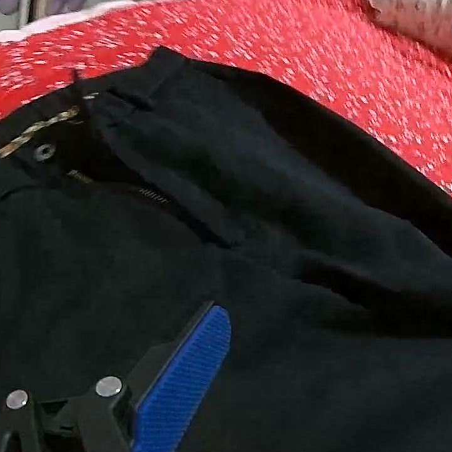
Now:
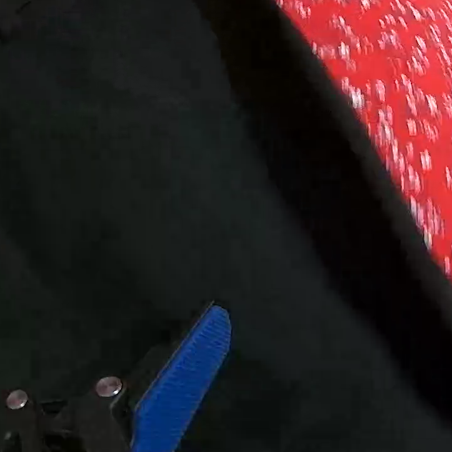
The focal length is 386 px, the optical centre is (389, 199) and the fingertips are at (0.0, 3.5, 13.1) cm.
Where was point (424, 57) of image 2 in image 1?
[378, 119]
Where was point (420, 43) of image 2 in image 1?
[372, 112]
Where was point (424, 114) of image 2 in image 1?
[389, 144]
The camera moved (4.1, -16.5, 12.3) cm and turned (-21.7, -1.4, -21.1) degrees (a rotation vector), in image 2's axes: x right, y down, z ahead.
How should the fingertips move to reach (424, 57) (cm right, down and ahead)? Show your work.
Same point in image 1: (378, 119)
Lens distortion: small
With the camera's turn undone = (378, 119) rotated by (21.7, 1.4, 21.1) degrees = (451, -48)
Disparity in y = -48 - 57 = -105 px
Pixels from centre = -48 - 199 = -247 px
Depth = (focal length × move down - pixels from centre × move ahead) / disparity = (386 × (-16.5) - (-247) × 12.3) / (-105) = (-6369 - (-3038.1)) / (-105) = -3330.9 / (-105) = 31.7 cm
Right of the camera ≈ 3.1 cm
Down from the camera ≈ -12.2 cm
From the fingertips = (right, down, depth) - fingertips = (3.1, -12.2, 31.7) - (0.0, 3.5, 13.1) = (3.1, -15.7, 18.6) cm
If I closed now, would that point be between the fingertips? no
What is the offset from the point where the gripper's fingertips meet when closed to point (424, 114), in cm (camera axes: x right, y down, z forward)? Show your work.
Same point in image 1: (389, 144)
Lens distortion: small
With the camera's turn undone = (389, 144) rotated by (21.7, 1.4, 21.1) degrees = (451, -12)
Disparity in y = -12 - 114 = -126 px
Pixels from centre = -12 - 199 = -211 px
Depth = (focal length × move down - pixels from centre × move ahead) / disparity = (386 × (-16.5) - (-211) × 12.3) / (-126) = (-6369 - (-2595.3)) / (-126) = -3773.7 / (-126) = 29.9 cm
Right of the camera = (x - centre x) × depth / focal length = (424 - 389) × 29.9 / 386 = 2.7 cm
Down from the camera = (y - centre y) × depth / focal length = (114 - 199) × 29.9 / 386 = -6.6 cm
From the fingertips = (right, down, depth) - fingertips = (2.7, -6.6, 29.9) - (0.0, 3.5, 13.1) = (2.7, -10.1, 16.8) cm
If I closed now, would that point be between the fingertips? no
